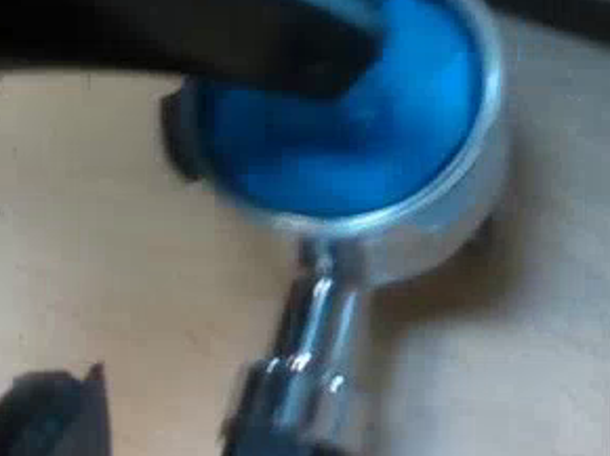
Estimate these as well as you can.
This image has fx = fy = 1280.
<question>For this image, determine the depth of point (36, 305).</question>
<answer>29.6 centimetres.</answer>
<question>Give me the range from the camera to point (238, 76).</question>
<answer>19.1 centimetres.</answer>
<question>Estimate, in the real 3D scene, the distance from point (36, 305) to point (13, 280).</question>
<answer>1.0 centimetres.</answer>
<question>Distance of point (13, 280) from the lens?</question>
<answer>30.1 centimetres.</answer>
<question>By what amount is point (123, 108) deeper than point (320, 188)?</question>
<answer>10.1 centimetres.</answer>
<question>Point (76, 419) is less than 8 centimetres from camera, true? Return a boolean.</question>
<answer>False</answer>
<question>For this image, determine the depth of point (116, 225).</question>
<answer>30.3 centimetres.</answer>
